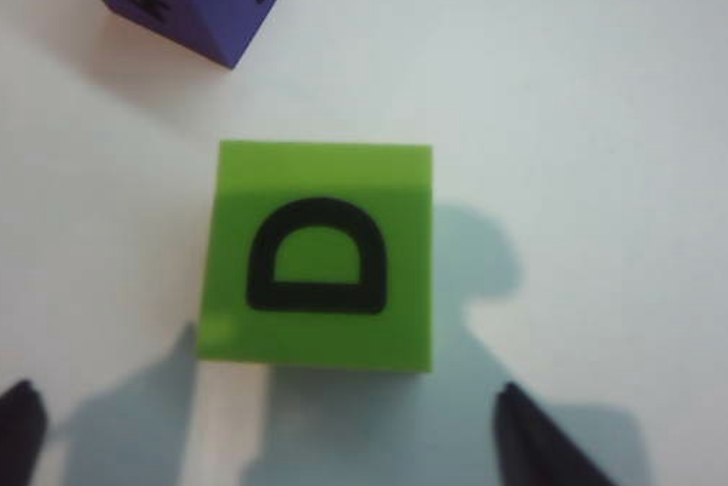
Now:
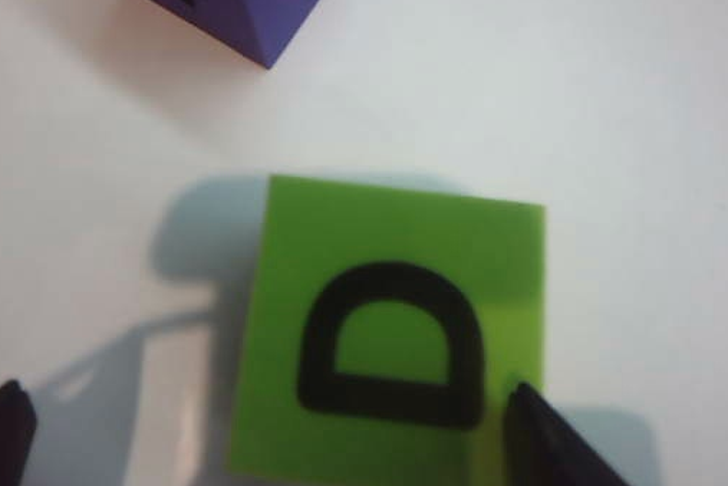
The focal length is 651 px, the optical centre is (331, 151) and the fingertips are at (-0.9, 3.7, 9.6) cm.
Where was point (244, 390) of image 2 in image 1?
[207, 301]
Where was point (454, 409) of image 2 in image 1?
[366, 301]
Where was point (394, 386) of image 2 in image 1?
[320, 288]
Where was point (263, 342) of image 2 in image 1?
[219, 267]
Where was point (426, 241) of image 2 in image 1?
[340, 180]
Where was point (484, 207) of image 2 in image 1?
[384, 151]
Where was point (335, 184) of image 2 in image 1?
[269, 143]
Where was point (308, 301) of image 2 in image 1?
[252, 232]
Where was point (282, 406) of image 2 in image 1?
[236, 310]
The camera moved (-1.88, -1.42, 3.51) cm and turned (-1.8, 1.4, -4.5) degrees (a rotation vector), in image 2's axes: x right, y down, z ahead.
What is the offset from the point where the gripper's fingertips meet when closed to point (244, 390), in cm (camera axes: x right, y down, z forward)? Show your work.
In image 1: (207, 301)
Lens distortion: small
Without the rotation = (207, 301) rotated by (1.8, -1.4, 4.5) degrees = (181, 270)
Parallax in y = 270 - 390 = -120 px
Pixels from centre = 270 - 151 = 119 px
Depth = (focal length * move down - pixels from centre * move ahead) / parallax = (651 * (-1.42) - 119 * 3.51) / (-120) = (-924.42 - 417.69) / (-120) = -1342.11 / (-120) = 11.2 cm
Right of the camera = (x - centre x) * depth / focal length = (244 - 331) * 11.2 / 651 = -1.5 cm
Down from the camera = (y - centre y) * depth / focal length = (390 - 151) * 11.2 / 651 = 4.1 cm
From the fingertips = (right, down, depth) - fingertips = (-1.5, 4.1, 11.2) - (-0.9, 3.7, 9.6) = (-0.6, 0.4, 1.6) cm
Would the fingertips close on that exact spot? maybe
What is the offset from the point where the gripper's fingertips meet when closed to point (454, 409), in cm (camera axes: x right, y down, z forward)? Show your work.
In image 1: (366, 301)
Lens distortion: small
Without the rotation = (366, 301) rotated by (1.8, -1.4, 4.5) degrees = (339, 281)
Parallax in y = 281 - 409 = -128 px
Pixels from centre = 281 - 151 = 130 px
Depth = (focal length * move down - pixels from centre * move ahead) / parallax = (651 * (-1.42) - 130 * 3.51) / (-128) = (-924.42 - 456.3) / (-128) = -1380.72 / (-128) = 10.8 cm
Right of the camera = (x - centre x) * depth / focal length = (454 - 331) * 10.8 / 651 = 2.0 cm
Down from the camera = (y - centre y) * depth / focal length = (409 - 151) * 10.8 / 651 = 4.3 cm
From the fingertips = (right, down, depth) - fingertips = (2.0, 4.3, 10.8) - (-0.9, 3.7, 9.6) = (2.9, 0.6, 1.2) cm
Would the fingertips close on that exact spot? maybe
